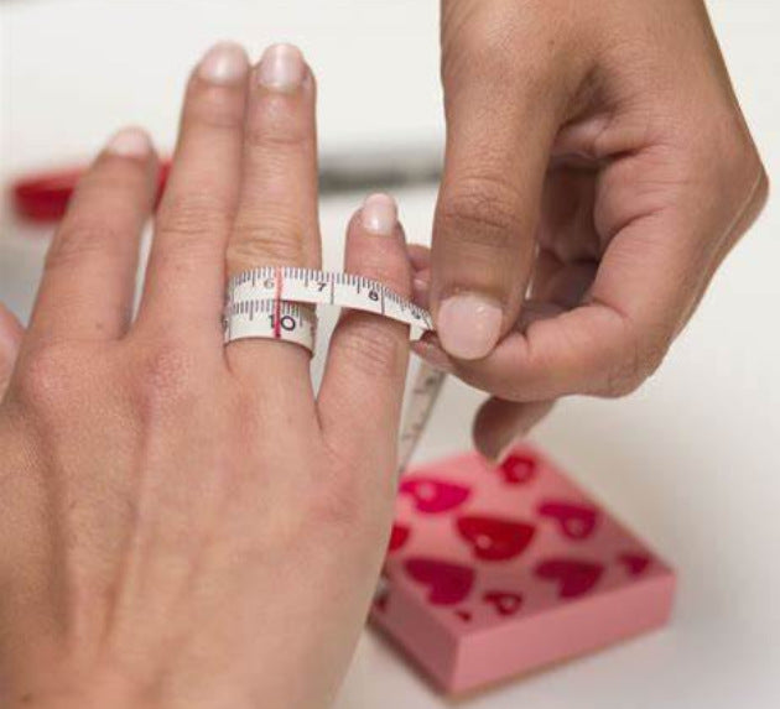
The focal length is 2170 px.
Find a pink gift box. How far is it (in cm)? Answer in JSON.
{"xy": [510, 571], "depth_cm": 53.0}
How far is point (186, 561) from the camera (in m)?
0.44
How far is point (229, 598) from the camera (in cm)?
43.2
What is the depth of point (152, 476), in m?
0.45
